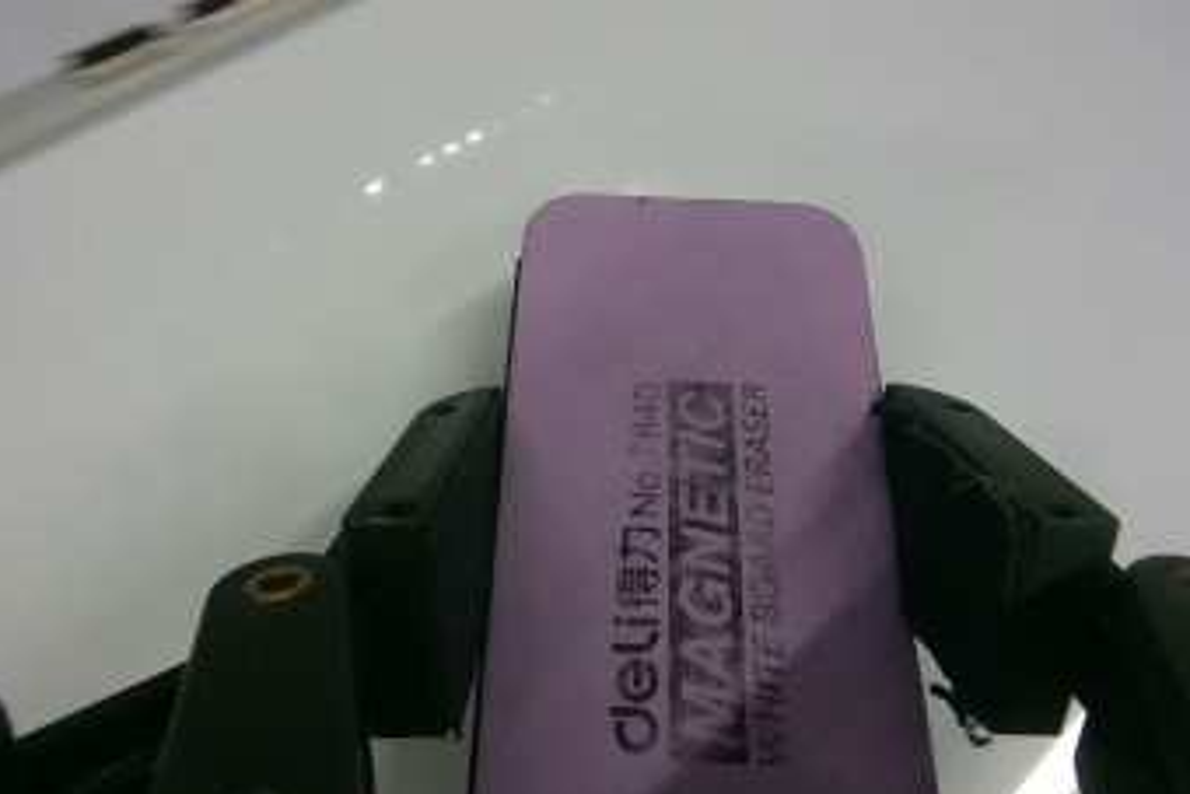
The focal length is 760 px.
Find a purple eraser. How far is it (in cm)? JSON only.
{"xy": [705, 694], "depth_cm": 7.6}
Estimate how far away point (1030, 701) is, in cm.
6.8
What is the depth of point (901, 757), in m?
0.07
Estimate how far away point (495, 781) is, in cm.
7.2
